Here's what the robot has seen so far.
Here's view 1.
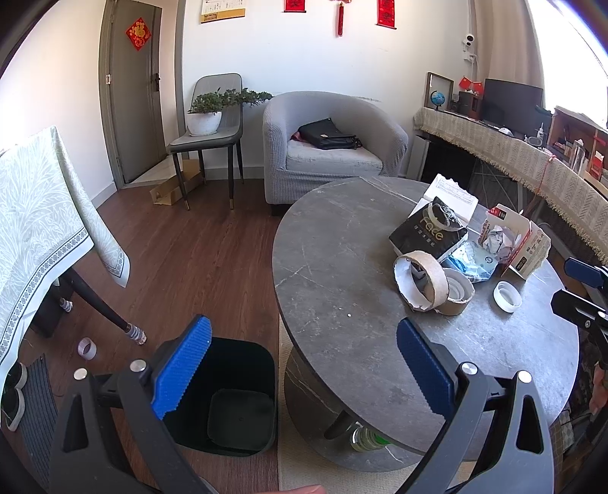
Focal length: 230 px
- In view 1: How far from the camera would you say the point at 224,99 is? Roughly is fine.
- 107 cm
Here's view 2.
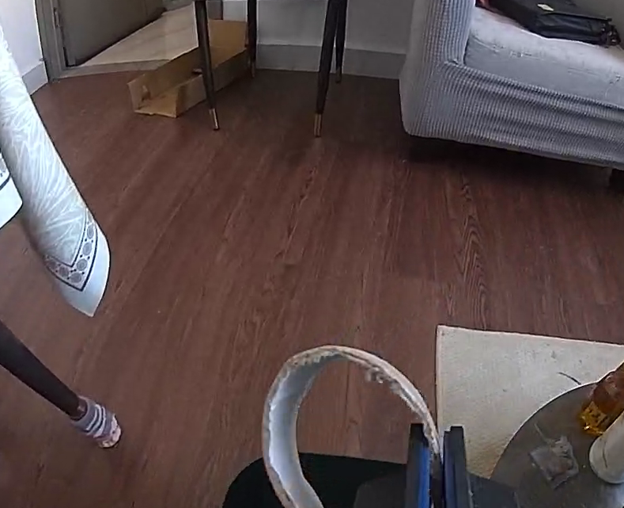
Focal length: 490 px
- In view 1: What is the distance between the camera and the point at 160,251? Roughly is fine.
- 102 cm
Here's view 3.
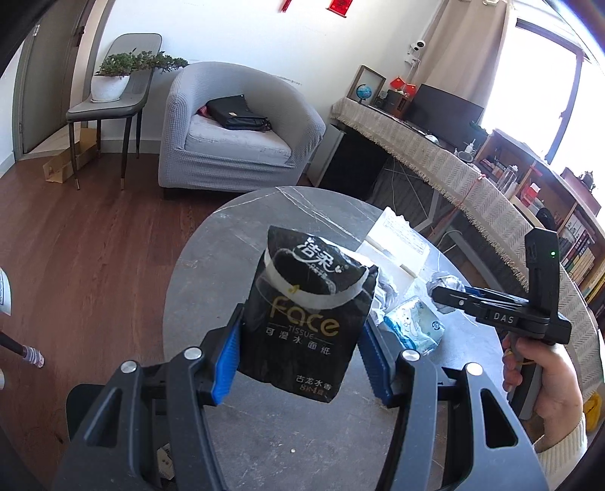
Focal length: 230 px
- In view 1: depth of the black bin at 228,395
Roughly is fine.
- 55 cm
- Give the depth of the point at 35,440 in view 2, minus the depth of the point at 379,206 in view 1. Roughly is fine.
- 33 cm
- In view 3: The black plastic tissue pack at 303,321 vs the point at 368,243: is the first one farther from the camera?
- no
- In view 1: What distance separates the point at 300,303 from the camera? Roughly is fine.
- 19 cm
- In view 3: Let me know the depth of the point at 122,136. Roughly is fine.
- 105 cm
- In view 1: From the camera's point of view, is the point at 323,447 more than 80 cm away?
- no
